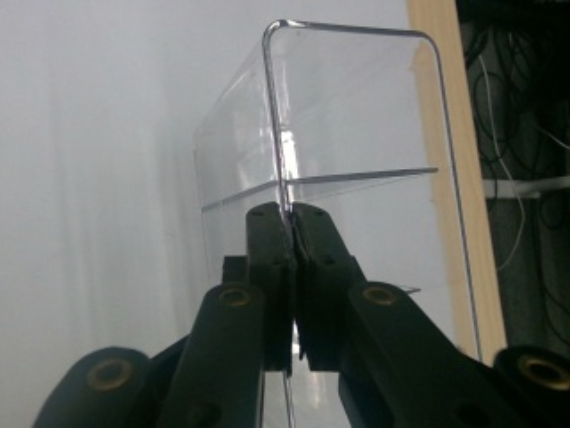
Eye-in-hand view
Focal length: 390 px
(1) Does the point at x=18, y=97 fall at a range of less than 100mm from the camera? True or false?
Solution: False.
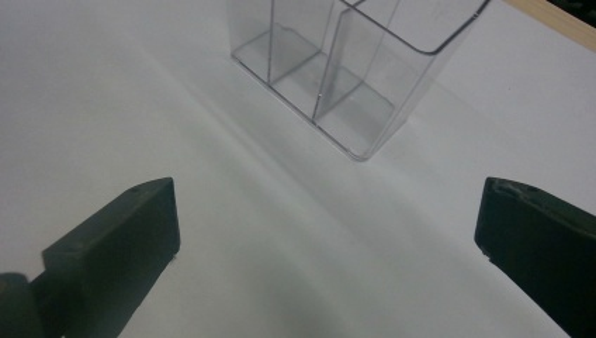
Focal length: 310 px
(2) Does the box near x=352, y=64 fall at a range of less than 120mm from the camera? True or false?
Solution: False.
